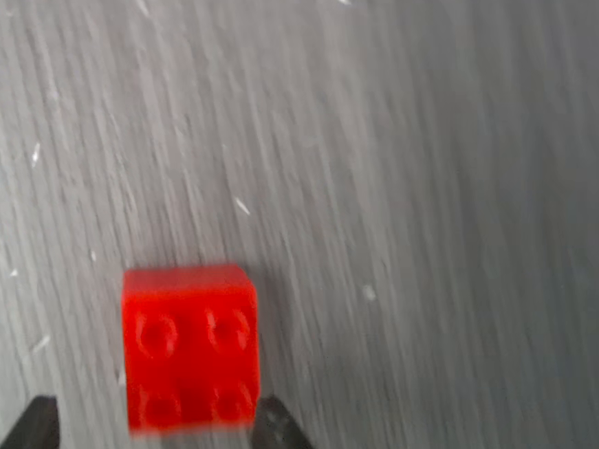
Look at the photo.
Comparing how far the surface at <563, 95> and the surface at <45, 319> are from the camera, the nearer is the surface at <45, 319>.
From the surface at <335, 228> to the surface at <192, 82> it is 2.1 inches.
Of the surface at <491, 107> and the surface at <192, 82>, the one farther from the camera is the surface at <491, 107>.
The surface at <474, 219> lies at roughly 5.8 inches from the camera.
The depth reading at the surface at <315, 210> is 5.2 inches.
